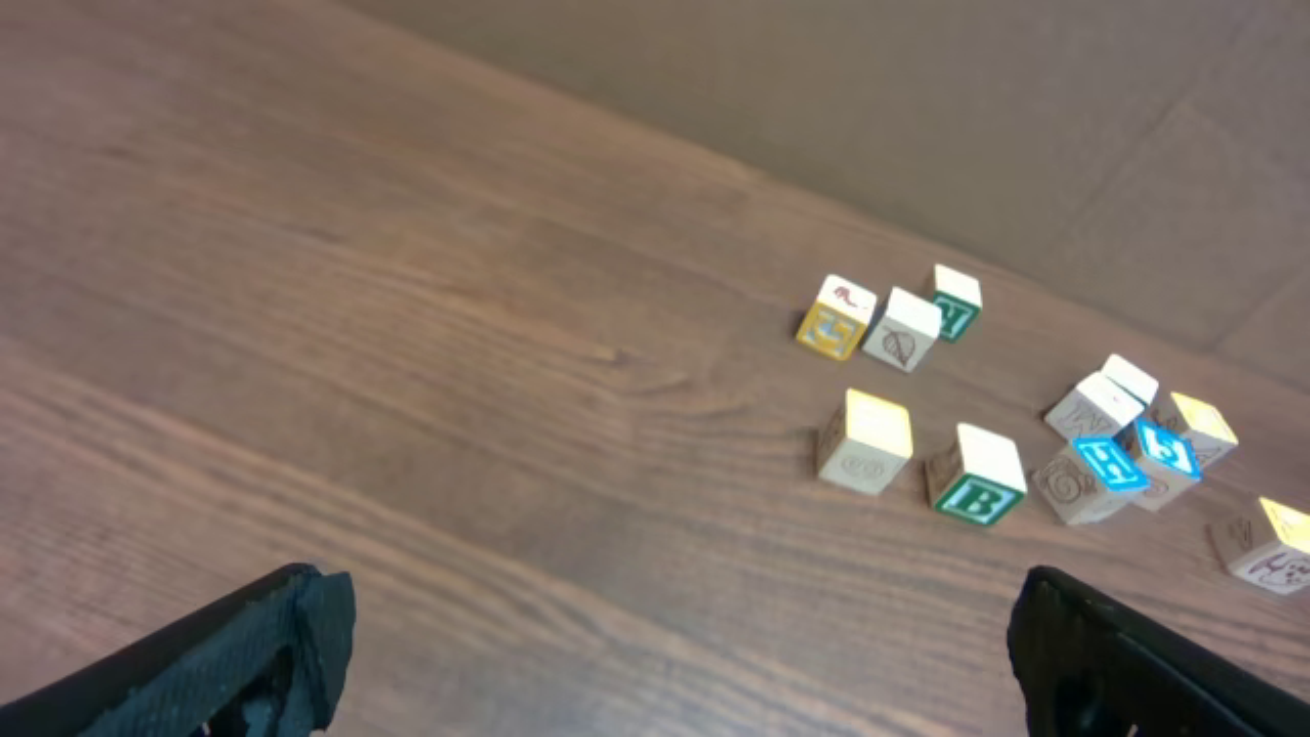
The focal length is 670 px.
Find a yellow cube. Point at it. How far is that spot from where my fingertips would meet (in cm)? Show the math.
Where the fingertips would meet: at (651, 607), depth ≈ 9.5 cm
Yellow cube: at (840, 318), depth ≈ 35.5 cm
Forward = object depth - fingertip depth = 35.5 - 9.5 = 26.0 cm
Right of the fingertips ≈ 9.8 cm
Down from the fingertips ≈ -6.2 cm
Straight-line distance = sqrt(forward^2 + right^2 + down^2) = sqrt(26.0^2 + 9.8^2 + (-6.2)^2) = 28.5 cm
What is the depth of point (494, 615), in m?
0.220
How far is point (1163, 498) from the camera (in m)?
0.346
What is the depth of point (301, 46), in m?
0.460
